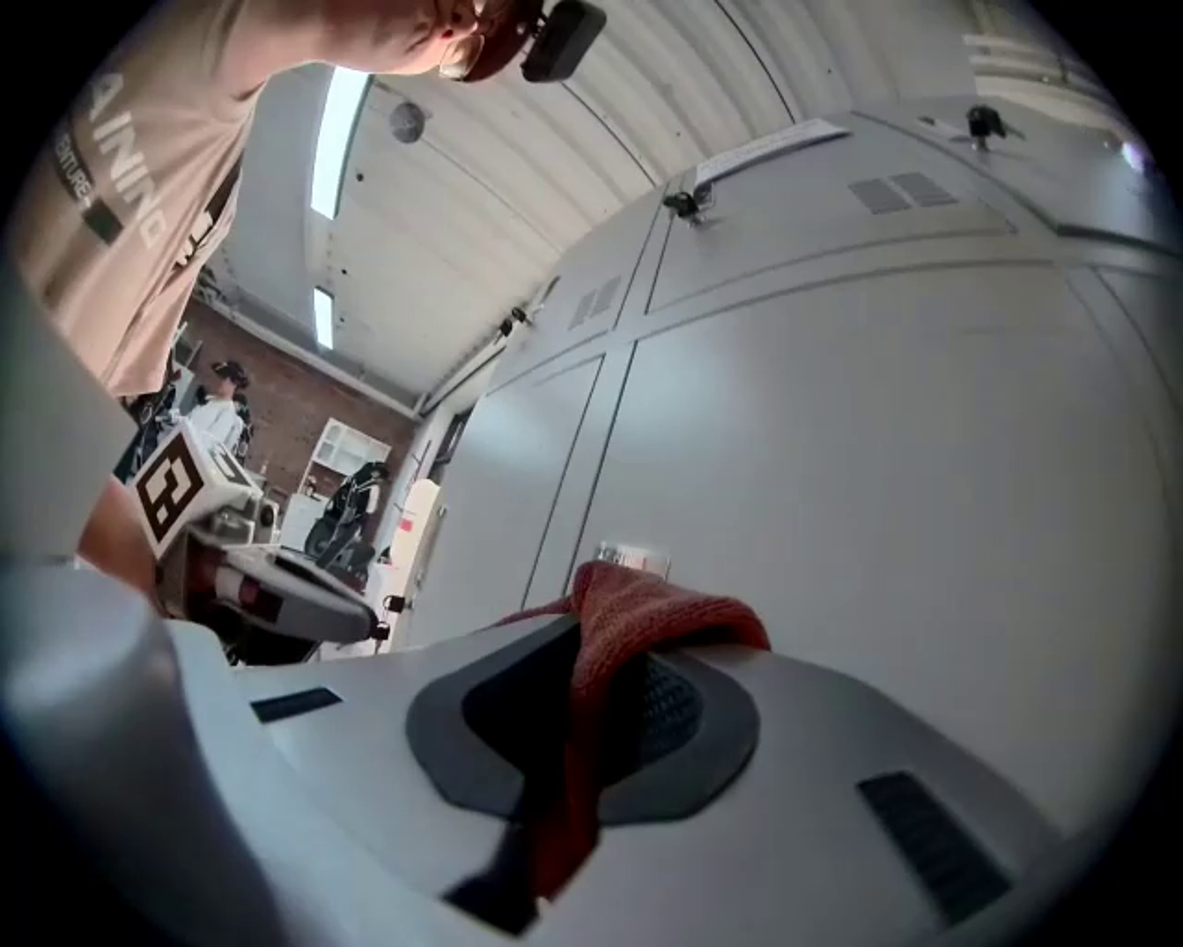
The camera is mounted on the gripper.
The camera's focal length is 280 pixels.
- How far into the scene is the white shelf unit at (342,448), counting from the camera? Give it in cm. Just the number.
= 327.8
